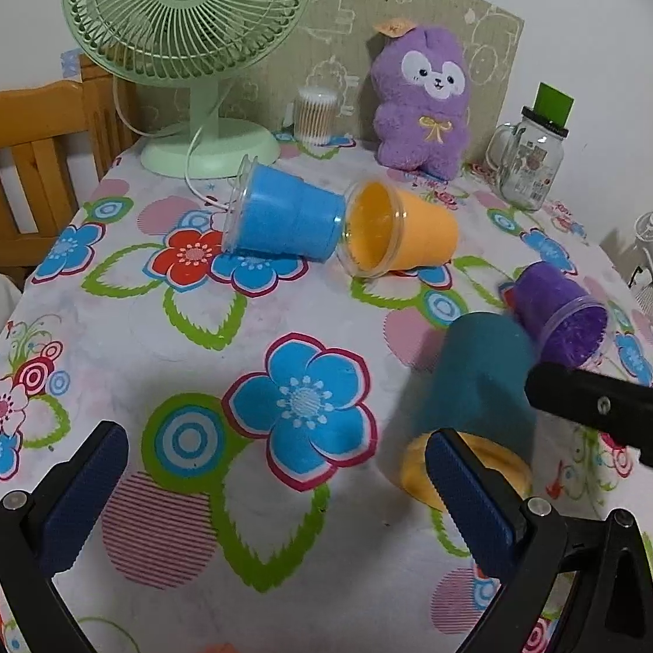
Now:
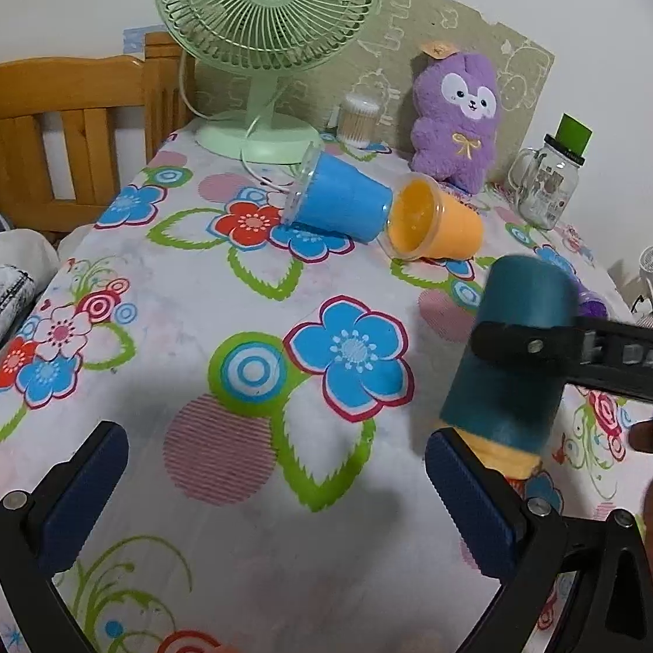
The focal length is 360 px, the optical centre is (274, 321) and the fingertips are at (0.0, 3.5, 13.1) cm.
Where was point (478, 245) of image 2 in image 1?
[454, 246]
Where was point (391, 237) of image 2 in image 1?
[352, 250]
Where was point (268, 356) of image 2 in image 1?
[205, 421]
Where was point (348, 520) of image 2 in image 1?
[299, 598]
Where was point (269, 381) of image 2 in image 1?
[207, 451]
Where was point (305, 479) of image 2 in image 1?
[249, 558]
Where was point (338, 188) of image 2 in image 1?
[279, 205]
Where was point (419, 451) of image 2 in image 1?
[382, 515]
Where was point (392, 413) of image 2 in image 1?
[349, 474]
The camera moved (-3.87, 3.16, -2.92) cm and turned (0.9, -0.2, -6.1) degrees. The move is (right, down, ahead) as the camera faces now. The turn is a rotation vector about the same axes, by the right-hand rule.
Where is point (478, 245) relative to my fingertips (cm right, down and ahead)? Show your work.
Same point in image 1: (454, 246)
Lens distortion: too large to triangulate
Depth by eye ≈ 28.9 cm
Right of the camera ≈ 18.9 cm
Down from the camera ≈ -7.0 cm
From the fingertips = (right, down, depth) - fingertips = (18.9, -7.0, 28.9) - (0.0, 3.5, 13.1) = (18.9, -10.5, 15.8) cm
Is that point where the fingertips would close? no
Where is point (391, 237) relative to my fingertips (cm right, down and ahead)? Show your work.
Same point in image 1: (352, 250)
Lens distortion: too large to triangulate
Depth by eye ≈ 31.4 cm
Right of the camera ≈ 10.8 cm
Down from the camera ≈ -7.8 cm
From the fingertips = (right, down, depth) - fingertips = (10.8, -7.8, 31.4) - (0.0, 3.5, 13.1) = (10.8, -11.3, 18.3) cm
Is that point where the fingertips would close? no
